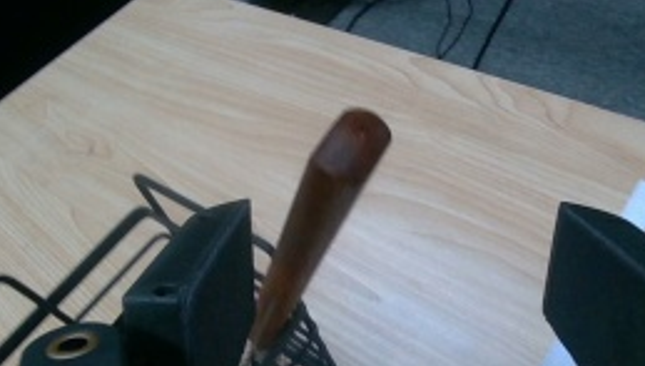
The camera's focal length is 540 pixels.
**Question:** Looking at this photo, is the spot at (x=88, y=18) or the handle at (x=320, y=222) farther from where the picture was taken?
**Answer:** The spot at (x=88, y=18), by depth.

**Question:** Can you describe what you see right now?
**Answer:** A brown wooden handle sticks up from a dark wire basket on a light wood-grain table, with my dark gripper fingers on either side.

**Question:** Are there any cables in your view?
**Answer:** Yes, there are dark cables on the floor beyond the table.

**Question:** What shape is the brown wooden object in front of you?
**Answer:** Long and stick-like, with angled sides

